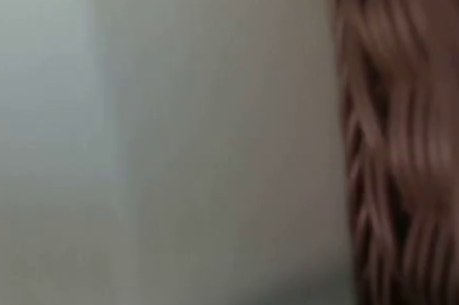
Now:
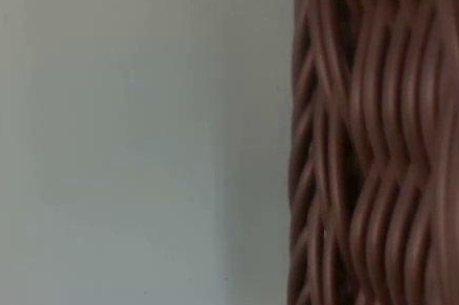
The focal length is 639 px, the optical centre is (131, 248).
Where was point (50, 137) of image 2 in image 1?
out of view
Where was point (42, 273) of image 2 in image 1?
out of view
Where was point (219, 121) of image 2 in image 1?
out of view
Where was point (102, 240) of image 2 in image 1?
out of view
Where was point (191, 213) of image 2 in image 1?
out of view
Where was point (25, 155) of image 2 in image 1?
out of view
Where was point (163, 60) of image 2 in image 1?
out of view
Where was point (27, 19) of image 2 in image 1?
out of view
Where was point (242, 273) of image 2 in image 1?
out of view
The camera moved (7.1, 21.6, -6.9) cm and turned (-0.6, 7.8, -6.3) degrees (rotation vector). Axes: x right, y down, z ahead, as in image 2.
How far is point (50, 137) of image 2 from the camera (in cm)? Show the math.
In image 1: out of view, so can't triangulate
Depth by eye ≈ 25.6 cm
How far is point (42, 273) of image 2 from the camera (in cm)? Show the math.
In image 1: out of view, so can't triangulate
Depth by eye ≈ 26.5 cm
